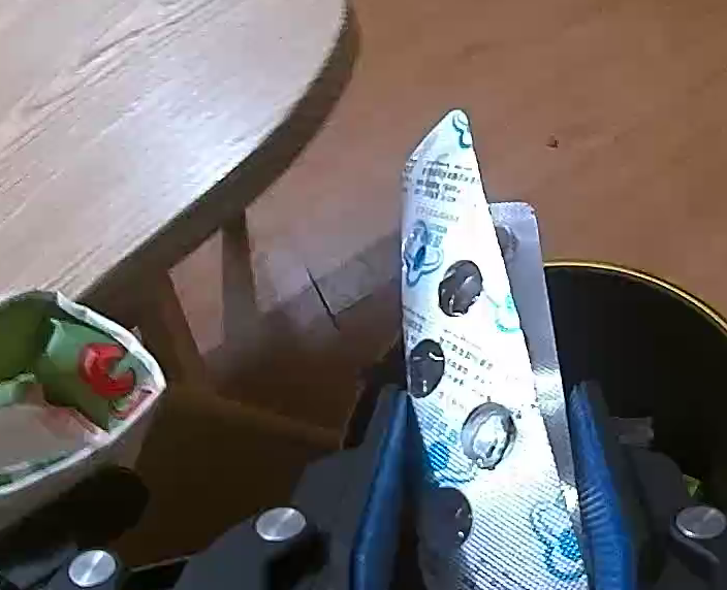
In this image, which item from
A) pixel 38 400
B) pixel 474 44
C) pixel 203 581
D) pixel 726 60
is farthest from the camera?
pixel 474 44

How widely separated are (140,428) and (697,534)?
5.50 inches

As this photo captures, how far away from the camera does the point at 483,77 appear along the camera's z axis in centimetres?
78.8

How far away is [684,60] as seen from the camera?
0.691 m

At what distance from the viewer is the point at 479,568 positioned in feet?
0.334

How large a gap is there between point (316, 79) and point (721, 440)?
0.332 metres

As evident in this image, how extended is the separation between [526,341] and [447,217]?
0.034m

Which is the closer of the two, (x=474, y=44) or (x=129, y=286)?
(x=129, y=286)

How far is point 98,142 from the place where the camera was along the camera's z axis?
9.60 inches

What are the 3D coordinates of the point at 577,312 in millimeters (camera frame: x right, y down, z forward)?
(133, 12, 382)

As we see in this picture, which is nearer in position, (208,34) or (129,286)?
(129,286)

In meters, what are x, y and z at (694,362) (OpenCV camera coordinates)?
(0.200, 0.044, 0.349)

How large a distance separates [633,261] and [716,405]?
278 millimetres

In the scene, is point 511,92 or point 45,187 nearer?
point 45,187

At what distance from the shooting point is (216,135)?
217mm

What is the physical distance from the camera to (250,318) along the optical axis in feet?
2.440

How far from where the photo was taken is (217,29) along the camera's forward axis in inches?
9.95

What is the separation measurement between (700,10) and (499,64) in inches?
11.82

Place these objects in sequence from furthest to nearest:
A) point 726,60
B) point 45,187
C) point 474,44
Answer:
point 474,44 > point 726,60 > point 45,187

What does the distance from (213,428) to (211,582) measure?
38.2 cm

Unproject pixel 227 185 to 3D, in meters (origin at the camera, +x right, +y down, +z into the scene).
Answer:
(-0.047, -0.036, 0.210)

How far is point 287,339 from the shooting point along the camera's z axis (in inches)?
28.02

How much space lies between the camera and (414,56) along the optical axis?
0.852m
